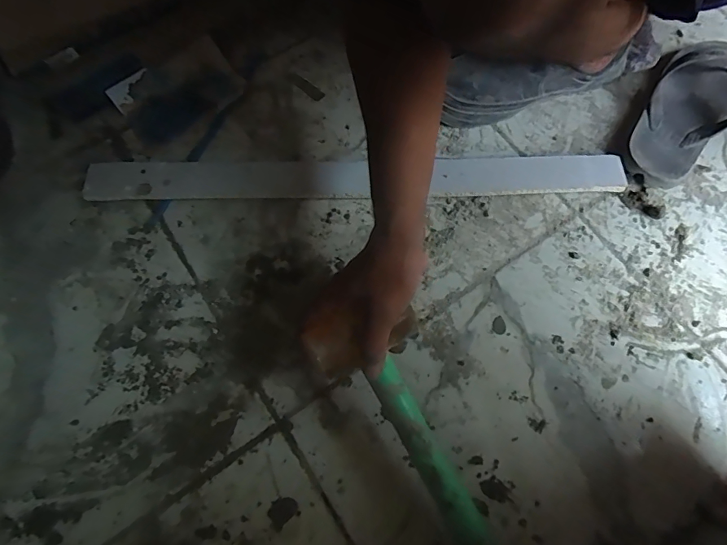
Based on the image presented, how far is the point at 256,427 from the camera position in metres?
0.43

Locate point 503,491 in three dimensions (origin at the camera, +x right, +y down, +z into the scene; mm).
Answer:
(130, 202, 411)

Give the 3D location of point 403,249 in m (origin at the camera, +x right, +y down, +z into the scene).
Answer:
(0.032, -0.019, 0.344)

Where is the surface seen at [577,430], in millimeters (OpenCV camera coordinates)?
(209, 153, 430)

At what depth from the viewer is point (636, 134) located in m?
0.51

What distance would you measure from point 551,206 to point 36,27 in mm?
579

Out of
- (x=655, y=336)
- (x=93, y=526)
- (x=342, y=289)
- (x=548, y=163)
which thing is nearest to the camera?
(x=342, y=289)

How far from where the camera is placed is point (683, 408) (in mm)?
439

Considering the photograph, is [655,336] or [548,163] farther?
[548,163]

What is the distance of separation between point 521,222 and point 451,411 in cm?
22.7

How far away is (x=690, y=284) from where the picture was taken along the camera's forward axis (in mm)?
479

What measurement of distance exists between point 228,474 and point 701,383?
1.571ft

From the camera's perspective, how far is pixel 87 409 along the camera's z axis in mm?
430

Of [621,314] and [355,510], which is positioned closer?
[355,510]

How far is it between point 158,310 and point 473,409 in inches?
13.41

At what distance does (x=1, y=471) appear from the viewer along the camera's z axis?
0.41 metres

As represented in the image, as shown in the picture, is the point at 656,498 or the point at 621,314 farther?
the point at 621,314

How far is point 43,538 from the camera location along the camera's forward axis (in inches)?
15.61

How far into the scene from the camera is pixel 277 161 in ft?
1.69

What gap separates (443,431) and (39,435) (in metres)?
0.39

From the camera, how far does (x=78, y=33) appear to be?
0.45 metres

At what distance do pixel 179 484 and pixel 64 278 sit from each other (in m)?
0.26

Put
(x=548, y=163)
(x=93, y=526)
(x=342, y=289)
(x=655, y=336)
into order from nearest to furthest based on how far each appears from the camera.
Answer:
(x=342, y=289) → (x=93, y=526) → (x=655, y=336) → (x=548, y=163)
